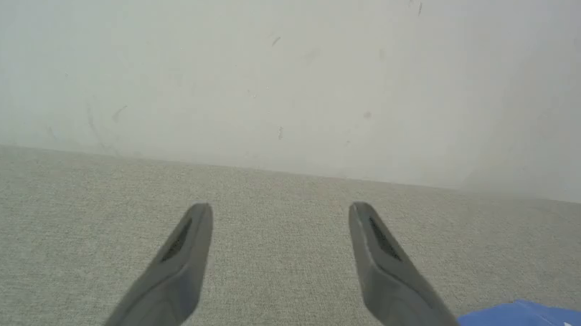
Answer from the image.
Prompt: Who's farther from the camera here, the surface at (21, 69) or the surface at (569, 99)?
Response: The surface at (569, 99).

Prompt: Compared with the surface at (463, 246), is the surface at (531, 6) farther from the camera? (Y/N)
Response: Y.

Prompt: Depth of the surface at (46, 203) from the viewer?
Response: Roughly 11.0 in.

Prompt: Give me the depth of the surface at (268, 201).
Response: Roughly 13.1 in.

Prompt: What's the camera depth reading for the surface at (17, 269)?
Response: Roughly 8.4 in.

